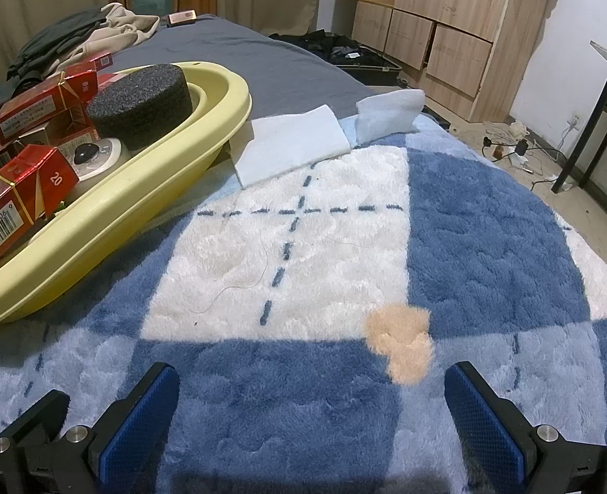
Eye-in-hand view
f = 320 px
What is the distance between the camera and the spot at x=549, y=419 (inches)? Roughly 3.1in.
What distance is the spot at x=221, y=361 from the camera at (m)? Roughly 0.105m.
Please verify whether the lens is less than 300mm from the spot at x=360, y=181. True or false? True.
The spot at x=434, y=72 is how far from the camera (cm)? Roughly 143.7cm.
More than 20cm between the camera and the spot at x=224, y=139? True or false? False.
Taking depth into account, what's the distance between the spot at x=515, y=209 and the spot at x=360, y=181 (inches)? Roughly 3.6in.
